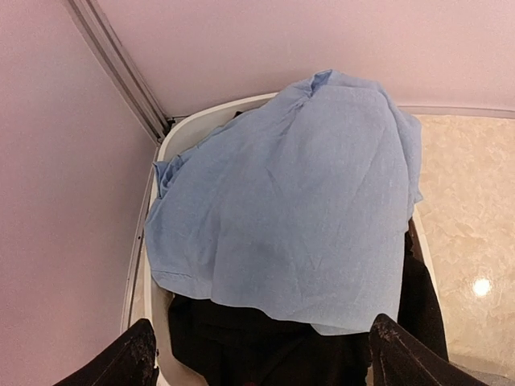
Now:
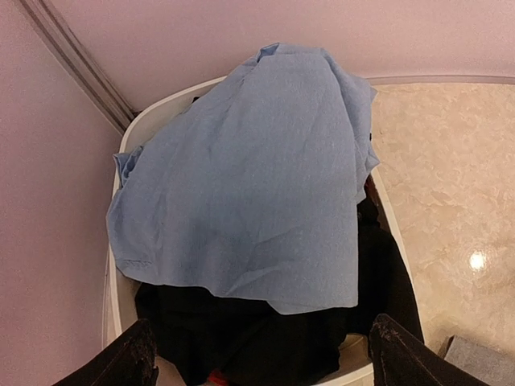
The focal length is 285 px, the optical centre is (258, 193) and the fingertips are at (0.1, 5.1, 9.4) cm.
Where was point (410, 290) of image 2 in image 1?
[439, 318]
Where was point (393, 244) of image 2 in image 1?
[426, 273]
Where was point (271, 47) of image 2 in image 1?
[324, 74]
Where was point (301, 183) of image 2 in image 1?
[361, 217]
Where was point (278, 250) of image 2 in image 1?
[337, 278]
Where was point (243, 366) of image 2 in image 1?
[279, 382]
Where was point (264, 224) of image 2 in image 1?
[324, 252]
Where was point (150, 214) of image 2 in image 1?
[194, 228]
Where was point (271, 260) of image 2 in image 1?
[330, 287]
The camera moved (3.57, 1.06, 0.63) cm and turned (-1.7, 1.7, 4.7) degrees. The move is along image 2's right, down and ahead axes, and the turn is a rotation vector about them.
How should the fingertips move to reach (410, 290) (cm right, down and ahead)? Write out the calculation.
In image 1: (439, 318)
Lens distortion: too large to triangulate
Depth ≈ 18.7 cm
Right of the camera ≈ 11.6 cm
Down from the camera ≈ 7.4 cm
Offset = (right, down, depth) − fingertips = (11.6, 7.4, 18.7) − (0.1, 5.1, 9.4) = (11.5, 2.3, 9.3) cm
Between the fingers? no
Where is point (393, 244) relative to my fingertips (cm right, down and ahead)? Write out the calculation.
In image 1: (426, 273)
Lens distortion: too large to triangulate
Depth ≈ 21.4 cm
Right of the camera ≈ 11.2 cm
Down from the camera ≈ 4.2 cm
Offset = (right, down, depth) − fingertips = (11.2, 4.2, 21.4) − (0.1, 5.1, 9.4) = (11.1, -0.9, 12.0) cm
Between the fingers? no
